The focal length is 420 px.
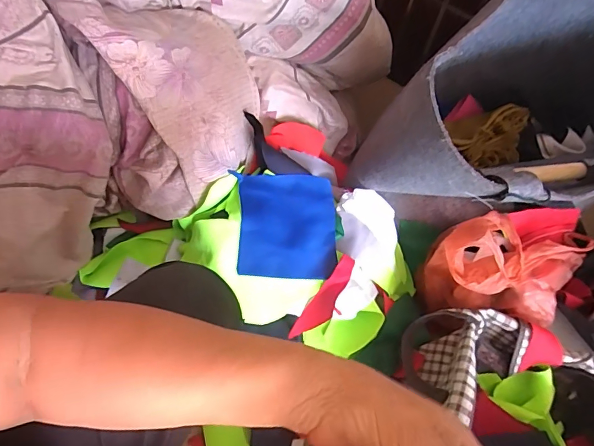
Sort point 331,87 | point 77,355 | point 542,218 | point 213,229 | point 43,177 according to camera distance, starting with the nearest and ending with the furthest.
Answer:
point 77,355 → point 43,177 → point 213,229 → point 542,218 → point 331,87

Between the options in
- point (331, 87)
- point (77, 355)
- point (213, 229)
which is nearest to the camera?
point (77, 355)

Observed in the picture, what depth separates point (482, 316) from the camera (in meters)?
0.607

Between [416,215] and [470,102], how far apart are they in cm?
26.1

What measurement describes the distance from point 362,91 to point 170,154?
413 mm

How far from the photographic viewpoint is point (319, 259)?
626 millimetres

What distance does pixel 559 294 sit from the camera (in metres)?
0.688

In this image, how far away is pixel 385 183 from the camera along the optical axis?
61.1 centimetres

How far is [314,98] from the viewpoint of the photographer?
0.706 m

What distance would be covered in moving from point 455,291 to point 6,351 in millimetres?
633

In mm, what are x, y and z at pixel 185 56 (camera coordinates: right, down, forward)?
(-150, -224, 563)

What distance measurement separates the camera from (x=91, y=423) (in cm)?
27.7

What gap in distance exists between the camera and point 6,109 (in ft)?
1.530

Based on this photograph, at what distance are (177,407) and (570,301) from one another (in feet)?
2.179

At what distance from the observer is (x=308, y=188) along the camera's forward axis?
2.146 feet

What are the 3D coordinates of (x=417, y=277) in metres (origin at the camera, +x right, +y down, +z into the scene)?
(0.212, 0.096, 0.755)

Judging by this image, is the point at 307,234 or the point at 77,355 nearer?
the point at 77,355

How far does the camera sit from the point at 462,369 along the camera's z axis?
55.0 centimetres

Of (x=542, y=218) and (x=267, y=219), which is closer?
(x=267, y=219)

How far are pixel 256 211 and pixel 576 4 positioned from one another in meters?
0.561

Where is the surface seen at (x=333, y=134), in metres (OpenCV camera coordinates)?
(0.063, -0.155, 0.740)

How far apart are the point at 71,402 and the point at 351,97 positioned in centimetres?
71.2

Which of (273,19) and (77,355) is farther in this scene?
(273,19)
